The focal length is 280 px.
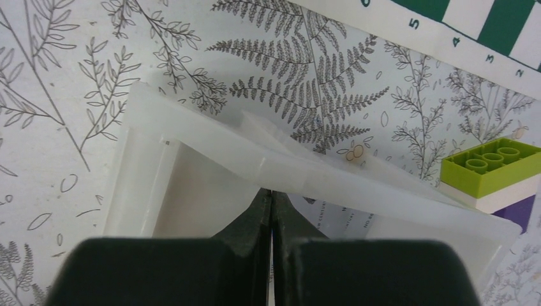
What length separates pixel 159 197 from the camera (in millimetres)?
109

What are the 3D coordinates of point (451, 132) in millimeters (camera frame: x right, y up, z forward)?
(132, 18, 203)

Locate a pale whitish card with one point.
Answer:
(332, 213)

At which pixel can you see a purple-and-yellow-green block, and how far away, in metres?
(491, 162), 0.199 metres

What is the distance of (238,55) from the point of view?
0.136 meters

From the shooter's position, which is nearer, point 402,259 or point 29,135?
point 402,259

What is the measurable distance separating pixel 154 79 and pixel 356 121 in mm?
117

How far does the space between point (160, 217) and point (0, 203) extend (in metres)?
0.070

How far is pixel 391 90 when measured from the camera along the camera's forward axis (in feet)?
0.567

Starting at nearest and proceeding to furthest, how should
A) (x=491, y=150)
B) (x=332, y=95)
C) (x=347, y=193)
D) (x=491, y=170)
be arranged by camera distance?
1. (x=347, y=193)
2. (x=332, y=95)
3. (x=491, y=170)
4. (x=491, y=150)

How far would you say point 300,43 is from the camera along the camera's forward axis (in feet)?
0.472

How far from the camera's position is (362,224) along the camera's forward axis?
0.649ft

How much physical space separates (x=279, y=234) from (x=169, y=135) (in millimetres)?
49

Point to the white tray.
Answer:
(210, 137)

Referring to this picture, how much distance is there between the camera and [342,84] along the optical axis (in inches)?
6.30

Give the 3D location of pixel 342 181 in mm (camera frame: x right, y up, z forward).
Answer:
(23, -8, 90)

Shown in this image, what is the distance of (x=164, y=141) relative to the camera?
0.096 metres

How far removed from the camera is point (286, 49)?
14.3 cm

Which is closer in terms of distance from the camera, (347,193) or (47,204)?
(347,193)

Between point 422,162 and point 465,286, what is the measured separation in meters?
0.195
